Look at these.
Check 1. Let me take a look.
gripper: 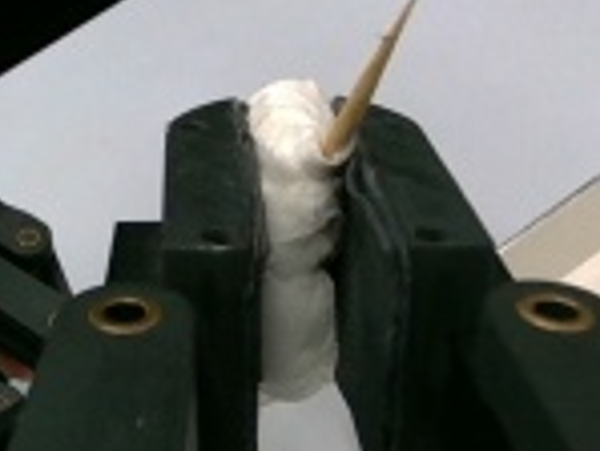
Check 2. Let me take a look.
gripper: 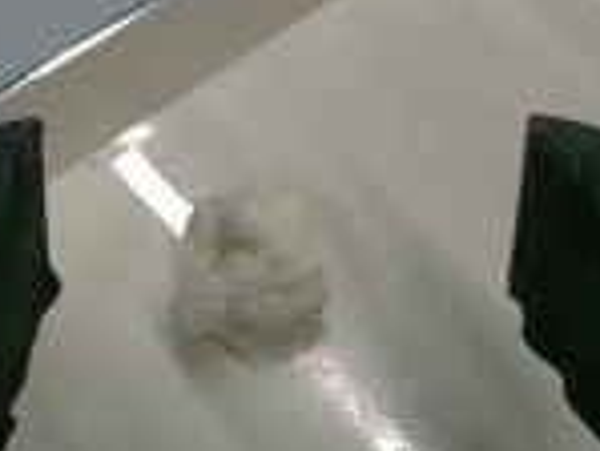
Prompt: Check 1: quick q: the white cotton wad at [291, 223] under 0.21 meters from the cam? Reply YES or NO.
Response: YES

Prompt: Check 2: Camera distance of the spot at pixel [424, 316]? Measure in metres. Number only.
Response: 0.131

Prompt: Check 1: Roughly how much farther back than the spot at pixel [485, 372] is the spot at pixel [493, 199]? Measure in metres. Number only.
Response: 0.225

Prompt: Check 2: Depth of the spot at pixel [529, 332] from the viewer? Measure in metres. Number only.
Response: 0.098

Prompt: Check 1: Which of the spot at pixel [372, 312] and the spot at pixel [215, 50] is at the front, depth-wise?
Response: spot at pixel [372, 312]

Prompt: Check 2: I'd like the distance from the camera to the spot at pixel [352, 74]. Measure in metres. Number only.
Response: 0.148

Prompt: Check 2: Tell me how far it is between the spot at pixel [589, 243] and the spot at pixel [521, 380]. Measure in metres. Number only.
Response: 0.047

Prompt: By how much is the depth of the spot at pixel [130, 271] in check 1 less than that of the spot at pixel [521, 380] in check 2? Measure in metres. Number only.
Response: 0.045

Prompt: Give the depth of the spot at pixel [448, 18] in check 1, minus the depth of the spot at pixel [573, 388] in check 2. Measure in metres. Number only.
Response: 0.284

